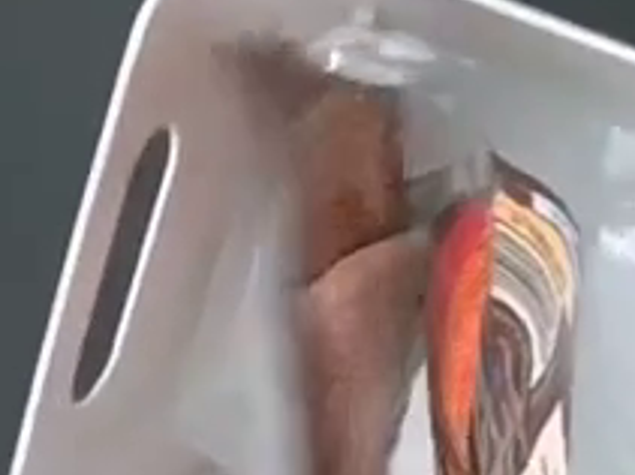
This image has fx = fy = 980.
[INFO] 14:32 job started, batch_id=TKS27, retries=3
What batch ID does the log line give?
The batch ID in the log line is TKS27.

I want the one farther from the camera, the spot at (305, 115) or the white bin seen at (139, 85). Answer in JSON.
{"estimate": "spot at (305, 115)"}

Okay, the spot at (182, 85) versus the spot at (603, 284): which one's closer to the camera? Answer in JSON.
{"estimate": "spot at (182, 85)"}

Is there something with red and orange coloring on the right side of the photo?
Yes, a patterned item there has red and orange on it.

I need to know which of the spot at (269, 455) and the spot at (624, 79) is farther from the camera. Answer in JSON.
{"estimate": "spot at (269, 455)"}

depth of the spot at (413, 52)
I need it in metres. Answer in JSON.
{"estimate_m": 0.228}

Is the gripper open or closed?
Can't tell; no gripper is clearly visible

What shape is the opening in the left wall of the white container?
A long, rounded slot

